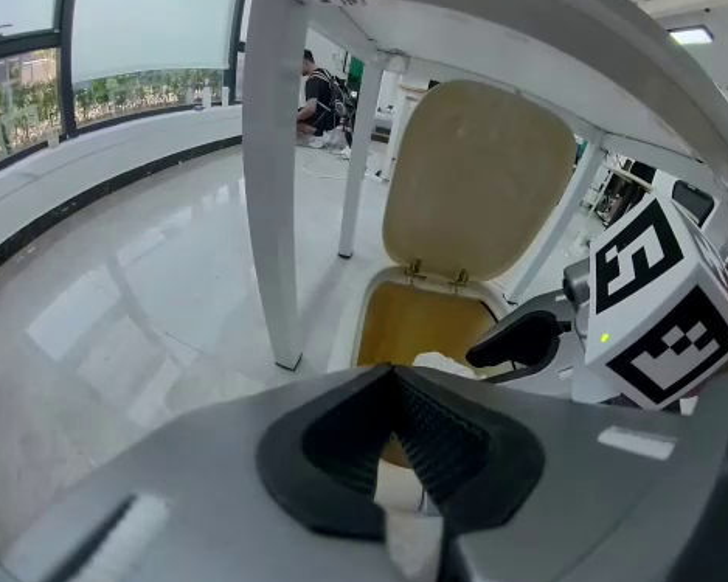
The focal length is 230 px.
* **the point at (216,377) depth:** 0.554 m
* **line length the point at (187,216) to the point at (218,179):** 0.544 m
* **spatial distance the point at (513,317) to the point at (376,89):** 0.719 m
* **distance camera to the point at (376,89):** 0.541 m
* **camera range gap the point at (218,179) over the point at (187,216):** 0.363 m
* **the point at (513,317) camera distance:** 0.199 m
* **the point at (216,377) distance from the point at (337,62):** 3.758 m
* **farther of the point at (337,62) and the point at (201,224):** the point at (337,62)
